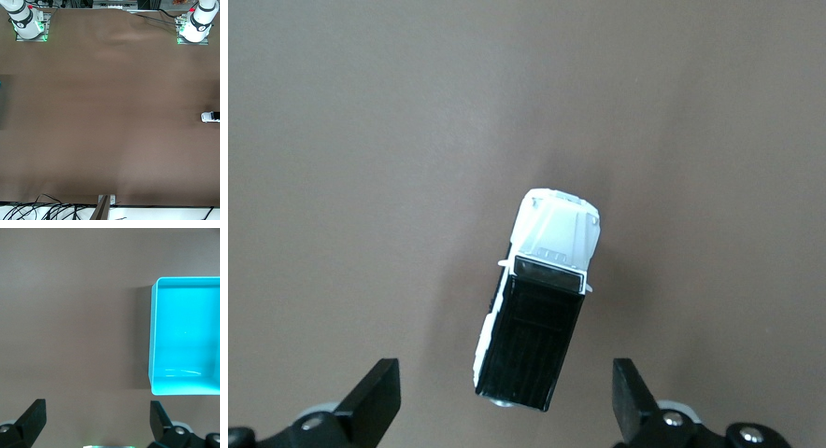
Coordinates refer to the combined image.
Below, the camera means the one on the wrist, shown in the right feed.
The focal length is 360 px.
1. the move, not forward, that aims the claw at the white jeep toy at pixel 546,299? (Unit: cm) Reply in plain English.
Move the gripper 1.9 cm right and 2.0 cm up.
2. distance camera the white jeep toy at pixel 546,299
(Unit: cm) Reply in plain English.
About 19.9 cm from the camera.
